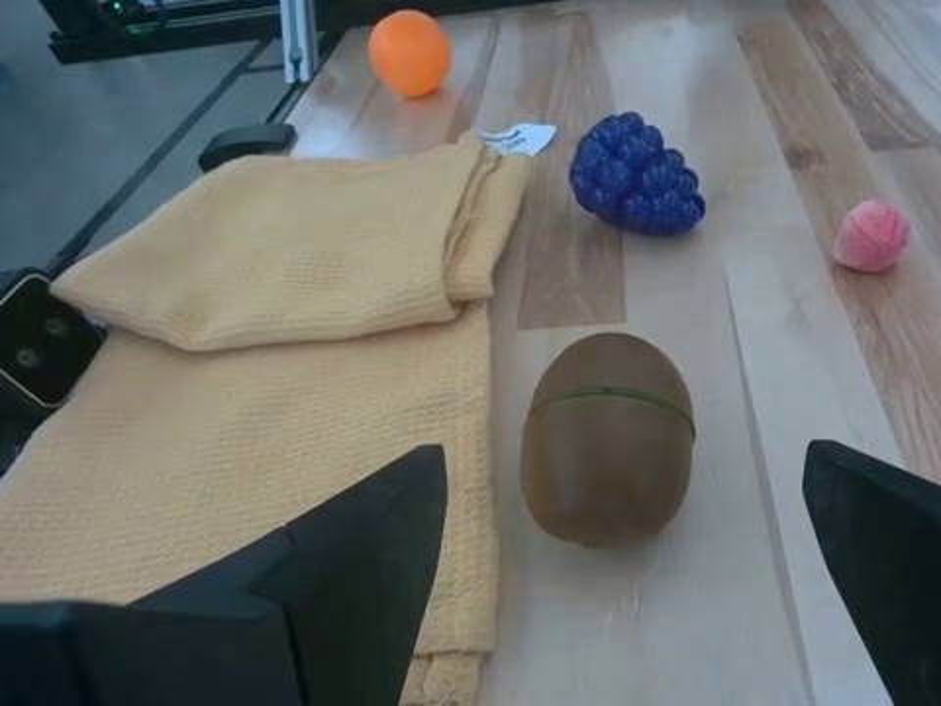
If a pan meant to centre the purple grapes located at [638, 175] went the wrong way, which edge of the view would the purple grapes located at [638, 175] drift toward, left or right? Right
If you kept only the pixel columns with index below width / 2, would the purple grapes located at [638, 175] still be visible? No
